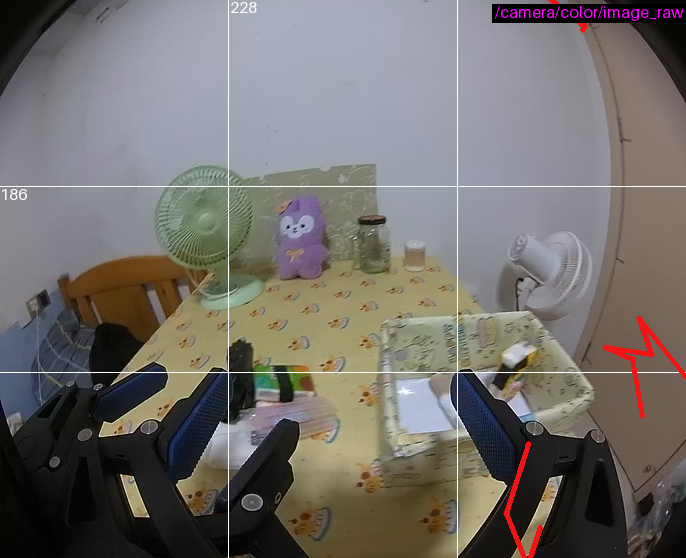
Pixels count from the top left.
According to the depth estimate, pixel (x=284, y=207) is 68.2 cm from the camera.
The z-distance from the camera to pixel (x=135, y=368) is 37.8 cm.
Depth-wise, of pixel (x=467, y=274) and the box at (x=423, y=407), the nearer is the box at (x=423, y=407).
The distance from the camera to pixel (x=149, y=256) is 73.8 cm.
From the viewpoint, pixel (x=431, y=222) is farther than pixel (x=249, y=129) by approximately 12.6 cm.
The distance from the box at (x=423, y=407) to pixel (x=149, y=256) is 92.9 cm.
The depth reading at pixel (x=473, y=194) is 69.3 cm.
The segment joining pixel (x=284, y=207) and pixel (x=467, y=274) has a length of 61.5 cm.
